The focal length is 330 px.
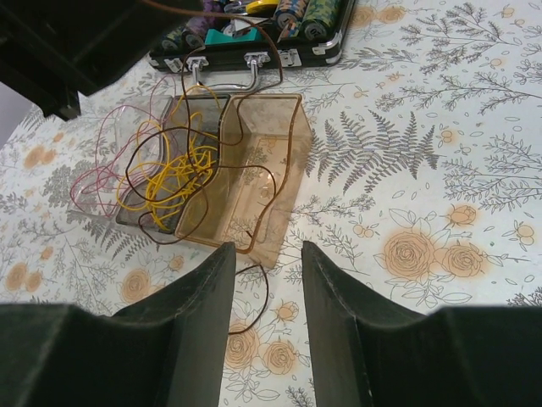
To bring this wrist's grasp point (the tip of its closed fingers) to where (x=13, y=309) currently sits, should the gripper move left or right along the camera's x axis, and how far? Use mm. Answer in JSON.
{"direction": "left", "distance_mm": 25}

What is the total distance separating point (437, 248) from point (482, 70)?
0.191 m

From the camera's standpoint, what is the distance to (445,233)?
10.98 inches

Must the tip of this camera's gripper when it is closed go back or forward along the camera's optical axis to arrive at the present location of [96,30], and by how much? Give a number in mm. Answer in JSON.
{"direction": "forward", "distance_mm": 22}

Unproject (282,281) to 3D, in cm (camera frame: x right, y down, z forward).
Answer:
(1.0, 6.9, 31.4)

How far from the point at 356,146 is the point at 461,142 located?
0.096m

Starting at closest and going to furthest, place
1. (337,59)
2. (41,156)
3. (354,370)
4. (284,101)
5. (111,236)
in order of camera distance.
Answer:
(354,370) < (284,101) < (337,59) < (111,236) < (41,156)

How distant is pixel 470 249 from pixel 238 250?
188mm

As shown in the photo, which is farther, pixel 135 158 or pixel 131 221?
pixel 135 158

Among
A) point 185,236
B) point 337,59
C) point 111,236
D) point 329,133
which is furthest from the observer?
point 111,236

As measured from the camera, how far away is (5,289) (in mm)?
454

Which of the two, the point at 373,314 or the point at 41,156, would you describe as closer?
the point at 373,314

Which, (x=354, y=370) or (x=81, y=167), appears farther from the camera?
(x=81, y=167)

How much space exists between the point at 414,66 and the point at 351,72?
0.223 ft

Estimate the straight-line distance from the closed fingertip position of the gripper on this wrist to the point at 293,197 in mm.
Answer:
201

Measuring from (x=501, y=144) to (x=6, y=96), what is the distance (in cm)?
83.4

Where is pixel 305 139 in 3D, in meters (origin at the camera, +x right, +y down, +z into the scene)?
(0.035, -0.070, 0.345)

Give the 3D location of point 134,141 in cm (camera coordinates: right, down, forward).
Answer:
(-19.9, -9.6, 48.2)

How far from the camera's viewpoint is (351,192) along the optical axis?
1.068 feet

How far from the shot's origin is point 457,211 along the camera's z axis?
0.927 ft

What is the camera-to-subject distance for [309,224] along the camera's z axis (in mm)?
328

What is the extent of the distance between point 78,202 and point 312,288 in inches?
18.28

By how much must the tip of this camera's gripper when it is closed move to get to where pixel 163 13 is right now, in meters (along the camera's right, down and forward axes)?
(-0.058, -0.126, 0.032)

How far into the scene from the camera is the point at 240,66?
447 mm

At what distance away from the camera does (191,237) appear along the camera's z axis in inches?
11.63

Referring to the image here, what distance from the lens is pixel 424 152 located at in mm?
315

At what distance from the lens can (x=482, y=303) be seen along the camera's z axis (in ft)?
0.818
